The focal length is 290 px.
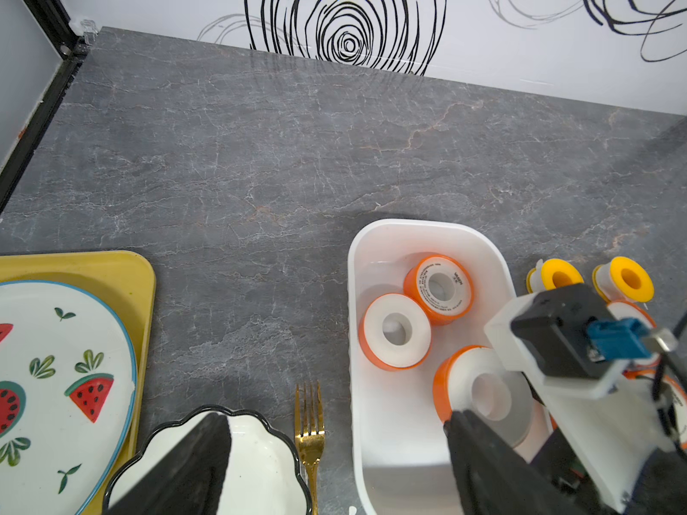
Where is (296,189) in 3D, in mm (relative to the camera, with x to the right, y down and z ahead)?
(-60, -81, 369)

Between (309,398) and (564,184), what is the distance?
479mm

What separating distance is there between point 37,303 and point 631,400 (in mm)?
446

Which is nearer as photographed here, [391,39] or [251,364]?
[251,364]

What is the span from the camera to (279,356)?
0.933 feet

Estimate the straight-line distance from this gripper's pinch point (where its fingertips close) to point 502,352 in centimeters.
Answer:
10.8

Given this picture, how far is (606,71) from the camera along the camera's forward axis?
0.544m

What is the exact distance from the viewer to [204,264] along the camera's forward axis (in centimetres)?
31.0

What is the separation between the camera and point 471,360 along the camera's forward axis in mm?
242

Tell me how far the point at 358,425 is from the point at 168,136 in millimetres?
389

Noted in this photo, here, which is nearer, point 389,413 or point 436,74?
point 389,413

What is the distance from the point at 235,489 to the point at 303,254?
0.211m

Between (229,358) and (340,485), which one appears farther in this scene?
(229,358)

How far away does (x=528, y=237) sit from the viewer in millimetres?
400

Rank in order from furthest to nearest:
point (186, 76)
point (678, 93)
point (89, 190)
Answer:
point (678, 93) > point (186, 76) > point (89, 190)

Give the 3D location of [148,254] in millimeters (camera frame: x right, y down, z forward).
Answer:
(-209, -3, 304)

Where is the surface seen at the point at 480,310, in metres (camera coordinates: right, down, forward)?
(0.148, 0.054, 0.315)

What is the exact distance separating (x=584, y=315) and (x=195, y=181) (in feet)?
1.251

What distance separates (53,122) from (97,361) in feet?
0.985

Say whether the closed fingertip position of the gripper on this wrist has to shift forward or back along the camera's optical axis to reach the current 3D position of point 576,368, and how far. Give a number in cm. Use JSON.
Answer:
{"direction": "forward", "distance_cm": 4.1}

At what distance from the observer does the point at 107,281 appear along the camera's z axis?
282 millimetres

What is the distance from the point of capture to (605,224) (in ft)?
1.427

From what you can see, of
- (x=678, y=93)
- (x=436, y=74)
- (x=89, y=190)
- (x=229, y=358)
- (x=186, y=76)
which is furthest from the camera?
(x=678, y=93)

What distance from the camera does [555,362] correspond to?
14.1cm

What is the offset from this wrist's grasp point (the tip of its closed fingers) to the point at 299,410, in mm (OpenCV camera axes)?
(-39, 79, 165)

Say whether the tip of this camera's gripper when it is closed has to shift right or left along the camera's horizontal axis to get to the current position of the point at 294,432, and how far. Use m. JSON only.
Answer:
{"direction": "left", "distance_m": 0.043}

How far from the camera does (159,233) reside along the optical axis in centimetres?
31.5
